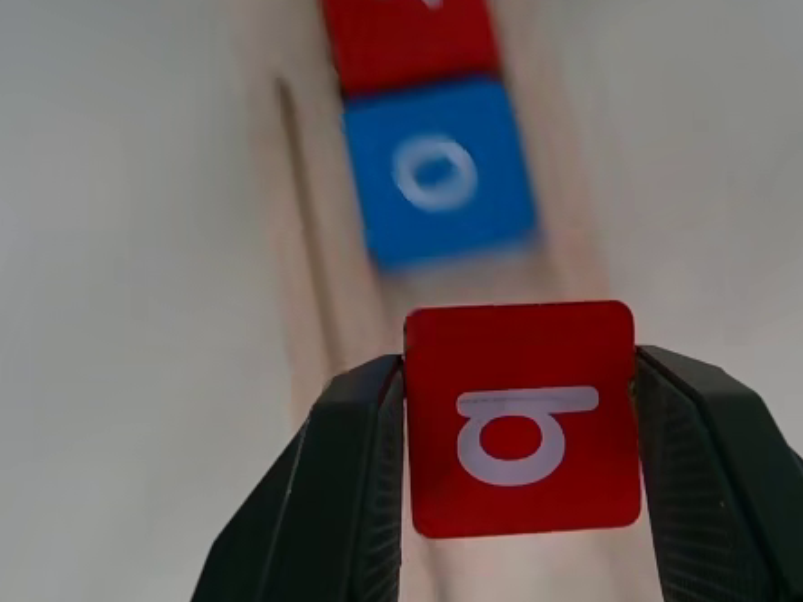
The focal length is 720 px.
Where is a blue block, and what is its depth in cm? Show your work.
Position in the image: (434, 152)
Opposite edges: (356, 189), (521, 156)
Size in pixels = sqrt((521 - 356)^2 + (189 - 156)^2) = 168 px
True size ≈ 3.2 cm
Depth = focal length * true size / size in pixels = 720 * 3.2 / 168 = 13.7 cm
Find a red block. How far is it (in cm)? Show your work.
Position in the image: (523, 432)
Opposite edges: (517, 307), (527, 532)
Size in pixels = sqrt((527 - 517)^2 + (532 - 307)^2) = 225 px
True size ≈ 3.2 cm
Depth = focal length * true size / size in pixels = 720 * 3.2 / 225 = 10.2 cm
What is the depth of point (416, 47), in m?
0.14
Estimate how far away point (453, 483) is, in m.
0.10
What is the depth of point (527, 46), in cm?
14.8
